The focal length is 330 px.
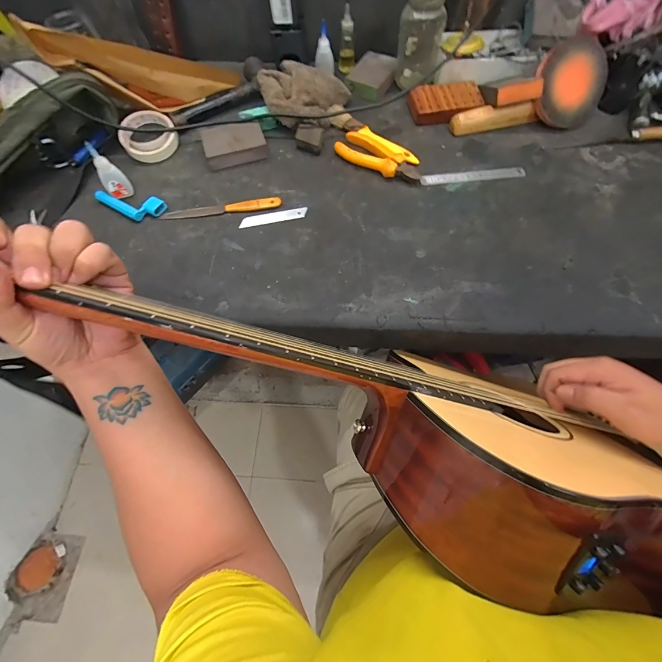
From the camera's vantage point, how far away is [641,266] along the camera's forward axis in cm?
45.5

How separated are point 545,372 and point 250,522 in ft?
1.232

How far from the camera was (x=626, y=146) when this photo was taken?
545 mm

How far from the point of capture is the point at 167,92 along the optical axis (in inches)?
23.05

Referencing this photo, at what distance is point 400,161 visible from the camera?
52.4 centimetres

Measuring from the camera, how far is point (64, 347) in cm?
26.0

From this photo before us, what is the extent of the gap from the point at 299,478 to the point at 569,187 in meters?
1.004

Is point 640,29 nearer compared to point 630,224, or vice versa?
point 630,224

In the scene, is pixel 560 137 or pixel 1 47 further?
pixel 1 47

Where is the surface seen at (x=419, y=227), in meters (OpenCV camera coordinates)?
(0.132, -0.155, 0.492)

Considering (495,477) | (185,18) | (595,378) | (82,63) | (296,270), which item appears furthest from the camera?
(185,18)

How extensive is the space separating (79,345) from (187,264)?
23.2 cm

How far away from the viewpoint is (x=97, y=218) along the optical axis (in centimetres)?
50.1

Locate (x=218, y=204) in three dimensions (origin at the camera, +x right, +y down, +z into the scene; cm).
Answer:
(-17.8, -19.9, 51.7)

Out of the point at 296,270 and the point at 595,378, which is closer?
the point at 595,378

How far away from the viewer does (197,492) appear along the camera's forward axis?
303 mm

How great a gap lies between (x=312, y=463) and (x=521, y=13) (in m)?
1.171

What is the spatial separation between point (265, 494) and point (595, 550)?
959 millimetres

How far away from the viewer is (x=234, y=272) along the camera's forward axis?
469 millimetres

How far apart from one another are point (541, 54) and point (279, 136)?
1.552 feet

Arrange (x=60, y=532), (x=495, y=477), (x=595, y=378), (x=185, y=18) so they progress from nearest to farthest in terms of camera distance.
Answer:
(x=495, y=477), (x=595, y=378), (x=185, y=18), (x=60, y=532)

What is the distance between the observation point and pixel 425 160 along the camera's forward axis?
0.568m

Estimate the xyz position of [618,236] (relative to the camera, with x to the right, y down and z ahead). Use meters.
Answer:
(0.417, -0.136, 0.475)
